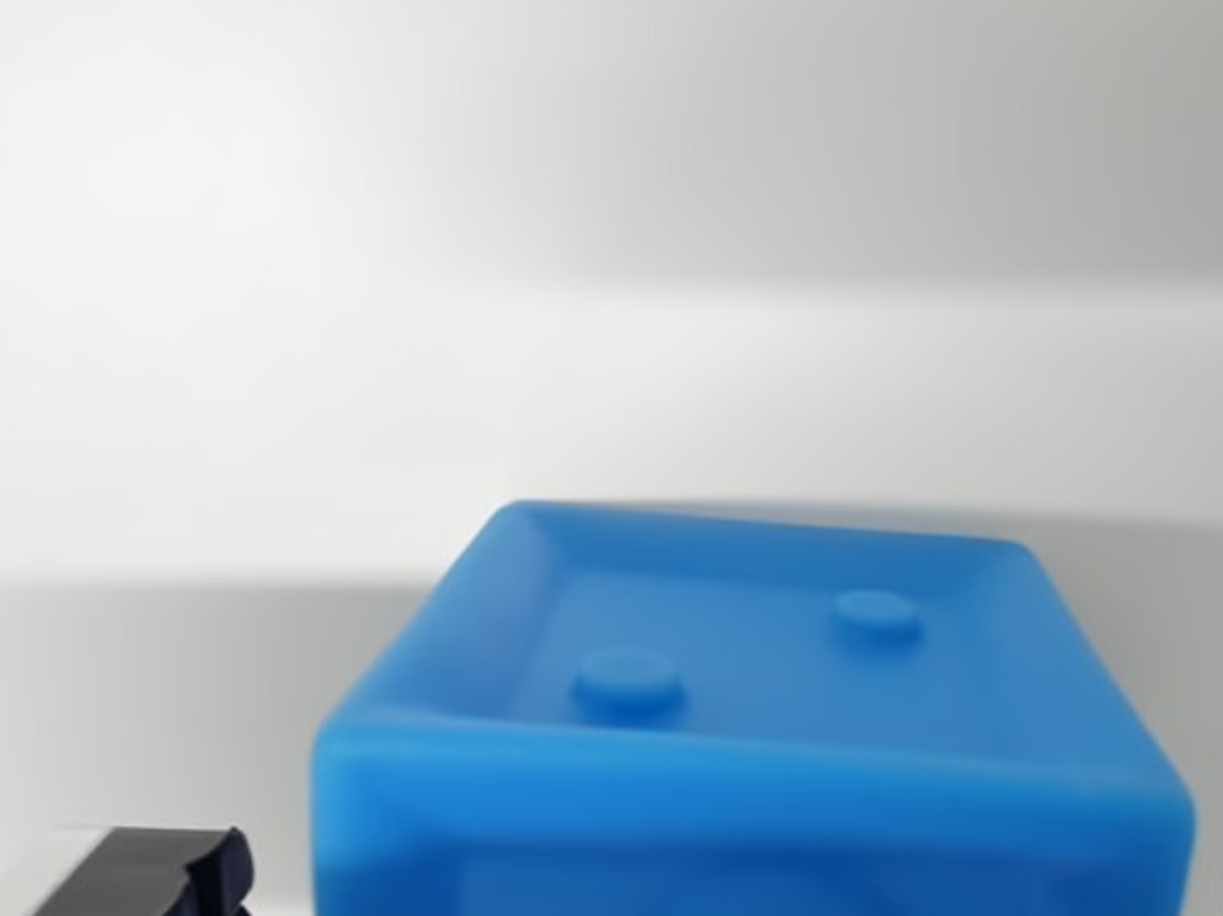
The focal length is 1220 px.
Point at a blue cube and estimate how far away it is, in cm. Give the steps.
Pixel: (716, 820)
Edges: (315, 814), (1190, 814)
Apparent span = 1190 − 315 = 875 px
Actual span ≈ 5.3 cm
Distance = focal length × actual span / apparent span = 1220 × 5.3 / 875 = 7.4 cm
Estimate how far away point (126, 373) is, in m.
0.117
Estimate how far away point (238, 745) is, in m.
0.128
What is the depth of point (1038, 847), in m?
0.076
